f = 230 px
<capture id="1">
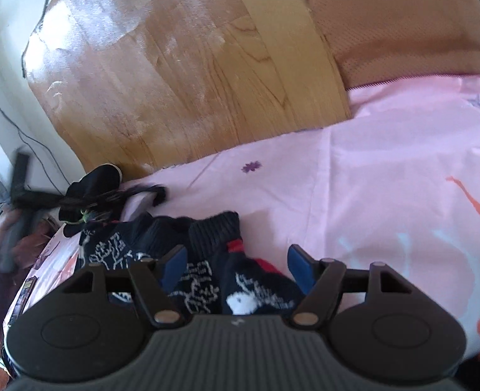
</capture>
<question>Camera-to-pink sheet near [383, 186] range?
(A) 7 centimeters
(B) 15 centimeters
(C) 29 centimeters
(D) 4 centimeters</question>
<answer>(B)</answer>
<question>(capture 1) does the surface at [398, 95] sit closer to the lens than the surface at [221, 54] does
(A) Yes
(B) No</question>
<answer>(A)</answer>
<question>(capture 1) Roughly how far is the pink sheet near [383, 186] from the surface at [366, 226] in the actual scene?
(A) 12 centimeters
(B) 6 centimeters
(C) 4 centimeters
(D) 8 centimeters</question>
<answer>(C)</answer>
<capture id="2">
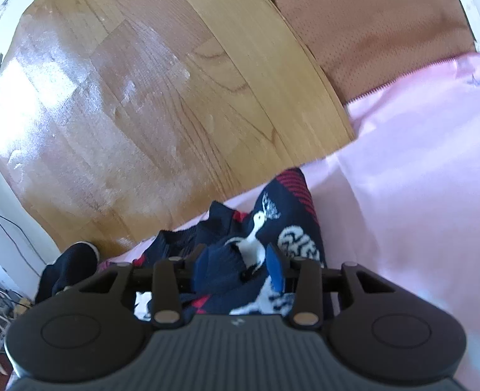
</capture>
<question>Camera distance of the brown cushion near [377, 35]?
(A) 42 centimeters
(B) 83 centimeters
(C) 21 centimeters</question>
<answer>(C)</answer>
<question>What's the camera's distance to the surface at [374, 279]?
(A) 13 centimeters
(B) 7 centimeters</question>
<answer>(B)</answer>
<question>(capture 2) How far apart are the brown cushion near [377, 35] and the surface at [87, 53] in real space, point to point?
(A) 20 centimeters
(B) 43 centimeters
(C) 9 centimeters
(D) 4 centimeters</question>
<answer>(B)</answer>
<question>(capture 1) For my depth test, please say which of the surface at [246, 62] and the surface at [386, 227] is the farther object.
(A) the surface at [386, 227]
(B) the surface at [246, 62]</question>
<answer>(B)</answer>
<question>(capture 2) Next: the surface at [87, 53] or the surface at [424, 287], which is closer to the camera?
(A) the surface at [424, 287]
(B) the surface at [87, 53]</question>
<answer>(A)</answer>
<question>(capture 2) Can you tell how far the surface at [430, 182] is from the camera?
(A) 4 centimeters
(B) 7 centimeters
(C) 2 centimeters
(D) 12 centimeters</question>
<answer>(D)</answer>
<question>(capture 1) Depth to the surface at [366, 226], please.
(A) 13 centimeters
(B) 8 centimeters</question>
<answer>(A)</answer>
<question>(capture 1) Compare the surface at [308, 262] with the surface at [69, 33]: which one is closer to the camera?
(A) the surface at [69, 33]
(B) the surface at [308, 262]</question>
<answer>(B)</answer>
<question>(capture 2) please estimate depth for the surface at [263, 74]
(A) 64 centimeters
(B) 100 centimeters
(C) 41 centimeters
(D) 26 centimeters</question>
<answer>(D)</answer>
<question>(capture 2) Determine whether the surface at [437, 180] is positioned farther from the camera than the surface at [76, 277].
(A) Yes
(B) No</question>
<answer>(B)</answer>
